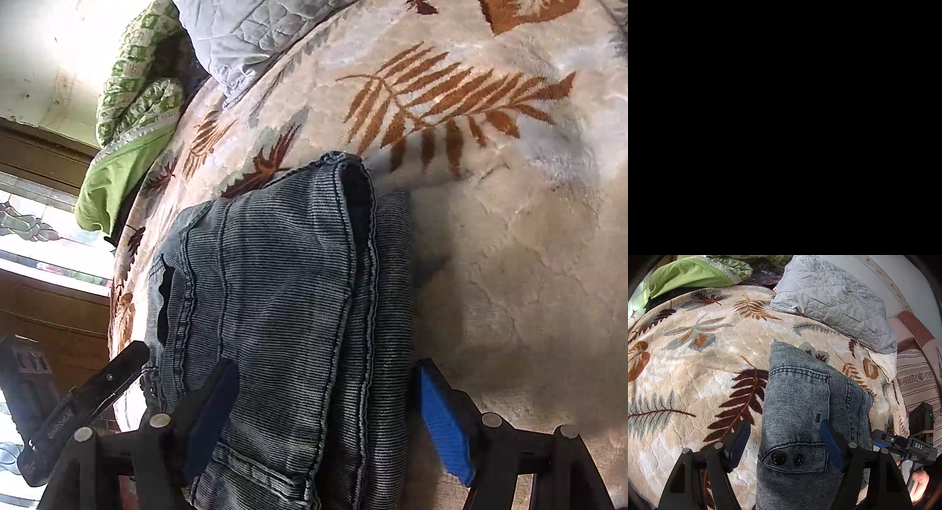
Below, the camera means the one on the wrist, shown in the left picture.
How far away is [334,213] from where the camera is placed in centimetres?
12.5

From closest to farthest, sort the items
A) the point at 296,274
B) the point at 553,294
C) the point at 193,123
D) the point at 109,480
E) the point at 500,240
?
the point at 109,480
the point at 553,294
the point at 500,240
the point at 296,274
the point at 193,123

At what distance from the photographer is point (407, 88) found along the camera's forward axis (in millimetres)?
175

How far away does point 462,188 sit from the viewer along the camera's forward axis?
0.123 metres

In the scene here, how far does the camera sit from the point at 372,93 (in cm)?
19.7

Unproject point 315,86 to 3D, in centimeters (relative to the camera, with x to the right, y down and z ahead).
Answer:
(0.0, -16.8, 25.5)

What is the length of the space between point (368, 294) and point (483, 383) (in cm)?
6.1

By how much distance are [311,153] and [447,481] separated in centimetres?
22.7

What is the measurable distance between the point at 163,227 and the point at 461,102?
1.523 feet

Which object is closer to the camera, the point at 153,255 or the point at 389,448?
the point at 389,448

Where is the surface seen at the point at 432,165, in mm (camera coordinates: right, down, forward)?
(61, -48, 138)

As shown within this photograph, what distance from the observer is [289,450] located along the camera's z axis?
0.104 meters

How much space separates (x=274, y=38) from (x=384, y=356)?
41.3 centimetres

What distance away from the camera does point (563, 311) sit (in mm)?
78

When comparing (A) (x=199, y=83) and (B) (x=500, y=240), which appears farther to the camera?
(A) (x=199, y=83)

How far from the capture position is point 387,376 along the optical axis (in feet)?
0.350

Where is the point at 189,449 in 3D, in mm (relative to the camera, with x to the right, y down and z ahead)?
(-35, 51, 60)

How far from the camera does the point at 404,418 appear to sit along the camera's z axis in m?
0.101

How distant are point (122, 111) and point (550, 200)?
73.7 centimetres

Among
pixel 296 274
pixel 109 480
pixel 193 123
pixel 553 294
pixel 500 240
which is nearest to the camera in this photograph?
pixel 109 480

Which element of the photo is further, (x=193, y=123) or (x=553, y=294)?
(x=193, y=123)

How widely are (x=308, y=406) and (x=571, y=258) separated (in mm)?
125

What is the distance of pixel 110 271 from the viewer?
3.099ft
